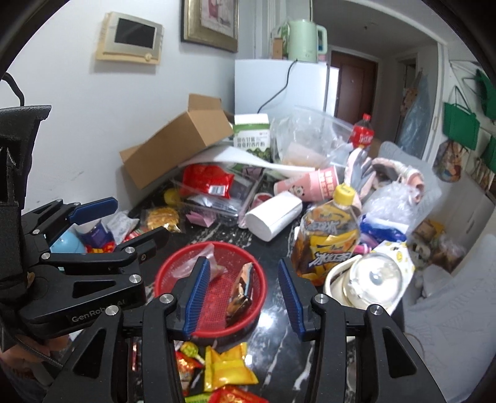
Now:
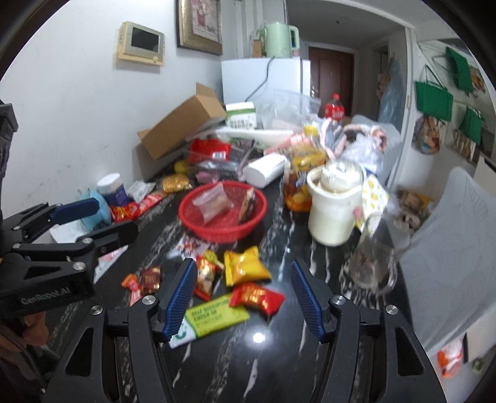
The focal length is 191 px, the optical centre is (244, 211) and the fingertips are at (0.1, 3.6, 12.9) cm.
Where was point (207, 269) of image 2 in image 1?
[184, 371]
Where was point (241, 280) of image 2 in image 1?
[222, 386]
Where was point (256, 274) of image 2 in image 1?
[240, 382]
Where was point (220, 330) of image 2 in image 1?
out of view
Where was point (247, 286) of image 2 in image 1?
[227, 393]
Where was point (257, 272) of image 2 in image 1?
[242, 380]
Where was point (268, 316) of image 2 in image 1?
out of view
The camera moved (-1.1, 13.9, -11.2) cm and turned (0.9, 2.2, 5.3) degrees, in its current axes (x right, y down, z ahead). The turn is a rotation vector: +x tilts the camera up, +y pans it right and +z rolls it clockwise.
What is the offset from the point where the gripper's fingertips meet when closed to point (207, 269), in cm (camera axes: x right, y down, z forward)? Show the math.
Match in image 1: (184, 371)
Lens distortion: too large to triangulate
Estimated depth ≈ 29.3 cm
Right of the camera ≈ -5.8 cm
Down from the camera ≈ 9.3 cm
Offset = (right, down, depth) − fingertips = (-5.8, 9.3, 29.3) − (0.1, 3.6, 12.9) = (-5.9, 5.7, 16.4) cm
Between the fingers? no
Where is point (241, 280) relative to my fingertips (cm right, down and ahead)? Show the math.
Match in image 1: (222, 386)
Lens distortion: too large to triangulate
Estimated depth ≈ 28.7 cm
Right of the camera ≈ -0.4 cm
Down from the camera ≈ 10.8 cm
Offset = (right, down, depth) − fingertips = (-0.4, 10.8, 28.7) − (0.1, 3.6, 12.9) = (-0.5, 7.2, 15.8) cm
Between the fingers? no
